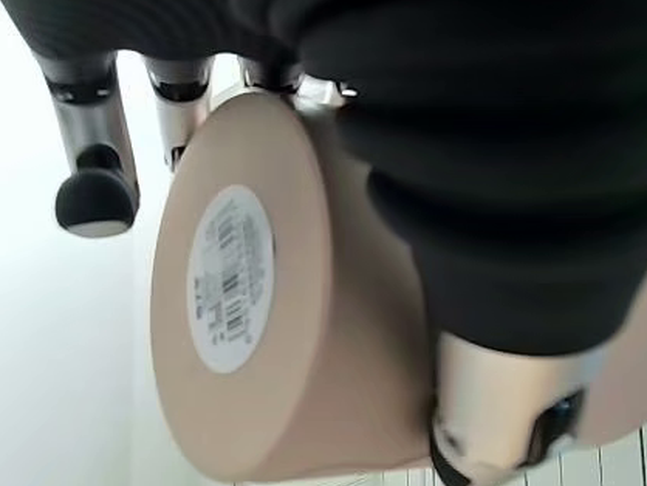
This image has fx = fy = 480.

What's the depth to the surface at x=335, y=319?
approx. 7.7 cm
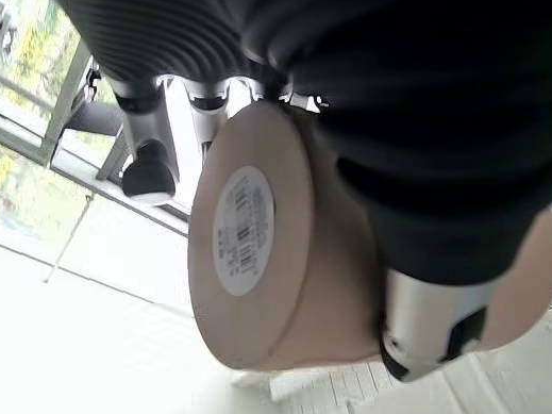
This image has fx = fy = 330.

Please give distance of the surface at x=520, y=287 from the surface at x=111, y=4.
approx. 14.3 cm
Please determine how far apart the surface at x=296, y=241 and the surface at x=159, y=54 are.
approx. 6.0 cm
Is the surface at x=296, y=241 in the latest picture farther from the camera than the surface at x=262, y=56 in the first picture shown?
no
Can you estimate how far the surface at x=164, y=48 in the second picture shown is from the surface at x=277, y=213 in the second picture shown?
approx. 5.0 cm
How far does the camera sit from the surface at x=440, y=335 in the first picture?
approx. 7.6 cm
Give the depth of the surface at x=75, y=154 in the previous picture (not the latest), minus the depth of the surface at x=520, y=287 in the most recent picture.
2.0 cm
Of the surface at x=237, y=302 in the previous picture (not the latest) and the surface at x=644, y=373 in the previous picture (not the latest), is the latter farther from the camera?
yes
